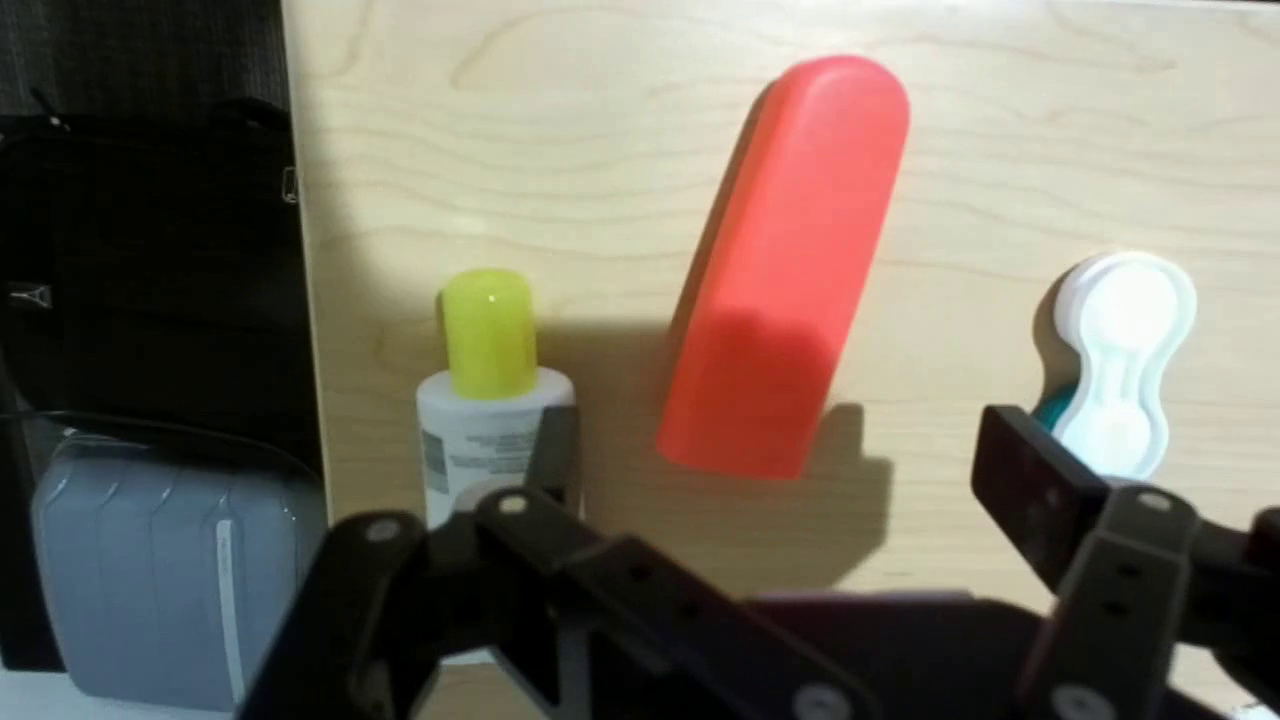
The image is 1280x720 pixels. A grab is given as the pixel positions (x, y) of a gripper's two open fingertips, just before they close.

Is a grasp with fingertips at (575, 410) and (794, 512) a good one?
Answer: No

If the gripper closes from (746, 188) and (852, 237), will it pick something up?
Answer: No

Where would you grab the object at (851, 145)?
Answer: [[664, 241], [888, 296]]

